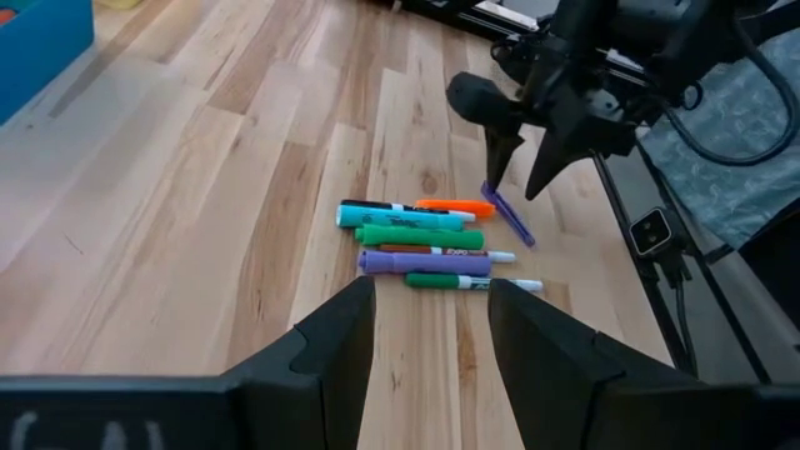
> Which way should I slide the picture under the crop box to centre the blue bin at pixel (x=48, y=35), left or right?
right
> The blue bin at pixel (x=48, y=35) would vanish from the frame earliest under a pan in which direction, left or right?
right
